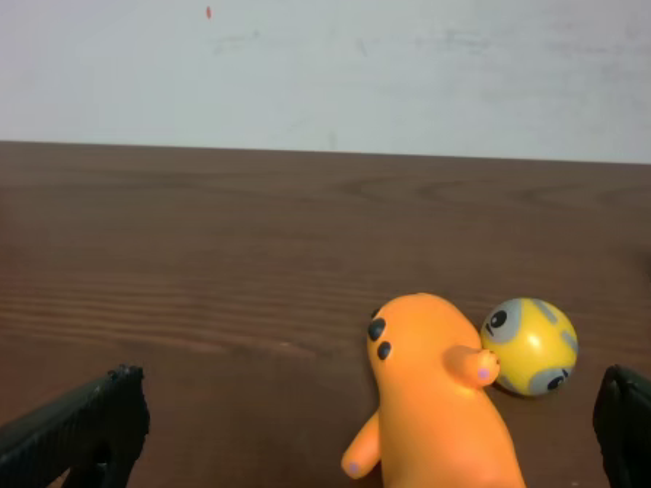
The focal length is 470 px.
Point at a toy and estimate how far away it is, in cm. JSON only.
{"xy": [527, 329], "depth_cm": 28.1}
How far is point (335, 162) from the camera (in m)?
0.587
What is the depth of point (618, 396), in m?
0.093
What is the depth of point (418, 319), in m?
0.268
